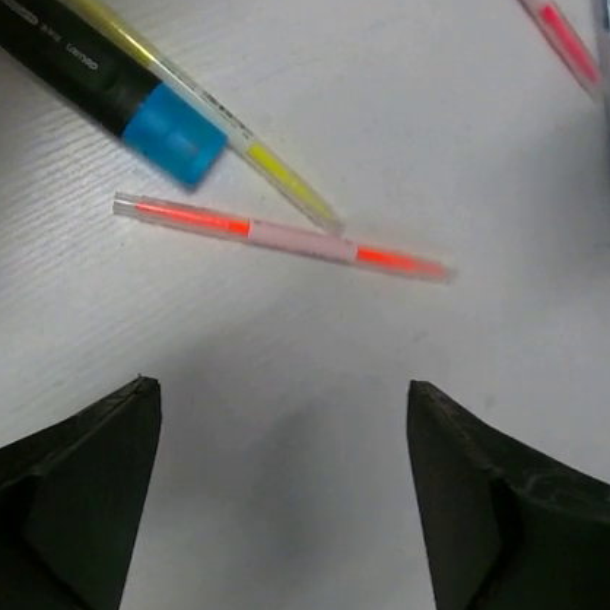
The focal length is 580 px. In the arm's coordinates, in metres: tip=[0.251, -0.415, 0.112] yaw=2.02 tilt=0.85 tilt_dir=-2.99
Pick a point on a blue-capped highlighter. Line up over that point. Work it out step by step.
Blue-capped highlighter: pixel (15, 12)
Spot straight below the gripper: (216, 348)
Offset right in the image ≈ -0.071 m
Offset up in the image ≈ 0.123 m
Image right, in the arm's axes = (cos(yaw), sin(yaw)) = (cos(2.02), sin(2.02)) = (-0.434, 0.901)
Image up, in the arm's axes = (-sin(yaw), cos(yaw)) = (-0.901, -0.434)
Move = offset right * image right + offset up * image up = -0.071 * (-0.434, 0.901) + 0.123 * (-0.901, -0.434) = (-0.080, -0.117) m
New position = tip + move = (0.251, -0.415) + (-0.080, -0.117) = (0.171, -0.532) m
Length of the move = sqrt((-0.080)^2 + (-0.117)^2) = 0.142 m
Lined up before the move (within 0.02 m)? 0.142 >= 0.02, so no
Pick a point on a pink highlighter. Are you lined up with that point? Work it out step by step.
Pink highlighter: pixel (566, 41)
Spot straight below the gripper: (216, 348)
Offset right in the image ≈ 0.168 m
Offset up in the image ≈ 0.142 m
Image right, in the arm's axes = (cos(yaw), sin(yaw)) = (cos(2.02), sin(2.02)) = (-0.434, 0.901)
Image up, in the arm's axes = (-sin(yaw), cos(yaw)) = (-0.901, -0.434)
Move = offset right * image right + offset up * image up = 0.168 * (-0.434, 0.901) + 0.142 * (-0.901, -0.434) = (-0.201, 0.090) m
New position = tip + move = (0.251, -0.415) + (-0.201, 0.090) = (0.050, -0.325) m
Length of the move = sqrt((-0.201)^2 + 0.090^2) = 0.220 m
Lined up (within 0.02 m)? 0.220 >= 0.02, so no
